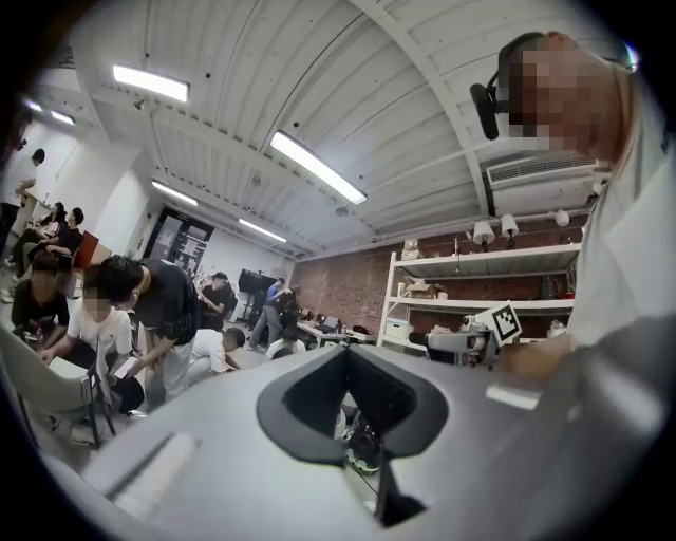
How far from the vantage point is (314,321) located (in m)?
3.652

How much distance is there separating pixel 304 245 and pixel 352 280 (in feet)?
6.394

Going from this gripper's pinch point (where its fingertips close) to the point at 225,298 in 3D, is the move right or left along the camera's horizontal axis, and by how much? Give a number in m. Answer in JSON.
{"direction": "left", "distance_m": 1.893}

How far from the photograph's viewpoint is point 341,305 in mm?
3321

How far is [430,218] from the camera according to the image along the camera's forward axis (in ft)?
7.914

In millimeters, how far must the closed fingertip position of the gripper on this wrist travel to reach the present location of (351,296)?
3166

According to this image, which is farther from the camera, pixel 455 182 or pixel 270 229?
pixel 270 229

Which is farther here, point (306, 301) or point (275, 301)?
point (306, 301)

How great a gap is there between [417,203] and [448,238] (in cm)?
71.3

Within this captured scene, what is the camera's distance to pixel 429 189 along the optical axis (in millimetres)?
1873

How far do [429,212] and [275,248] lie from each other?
456.3 cm

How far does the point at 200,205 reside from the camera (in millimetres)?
3096

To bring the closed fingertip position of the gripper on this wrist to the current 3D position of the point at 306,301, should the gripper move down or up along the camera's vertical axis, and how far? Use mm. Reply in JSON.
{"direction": "down", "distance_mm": 900}

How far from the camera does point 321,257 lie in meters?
4.495

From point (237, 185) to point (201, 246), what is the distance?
105.30 inches

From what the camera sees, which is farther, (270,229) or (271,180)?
(270,229)

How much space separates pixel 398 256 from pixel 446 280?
38.93 inches

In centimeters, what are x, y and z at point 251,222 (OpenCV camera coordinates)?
(-209.3, -106.1, 336.6)

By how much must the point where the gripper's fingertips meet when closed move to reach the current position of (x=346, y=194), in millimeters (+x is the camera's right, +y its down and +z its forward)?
(58, -940, 1727)

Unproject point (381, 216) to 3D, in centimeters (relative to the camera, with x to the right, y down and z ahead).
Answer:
(72.0, -92.5, 272.7)

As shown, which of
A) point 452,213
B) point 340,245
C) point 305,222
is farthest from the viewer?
point 340,245

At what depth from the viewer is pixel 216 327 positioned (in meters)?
2.078

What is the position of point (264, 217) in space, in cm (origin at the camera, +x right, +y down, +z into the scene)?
(-192.2, -126.7, 366.1)

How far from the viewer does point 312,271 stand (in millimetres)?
4698

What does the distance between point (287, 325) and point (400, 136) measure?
9.256ft

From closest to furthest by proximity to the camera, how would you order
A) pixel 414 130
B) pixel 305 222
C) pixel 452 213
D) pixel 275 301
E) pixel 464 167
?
pixel 414 130 → pixel 464 167 → pixel 452 213 → pixel 275 301 → pixel 305 222

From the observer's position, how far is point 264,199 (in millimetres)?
2917
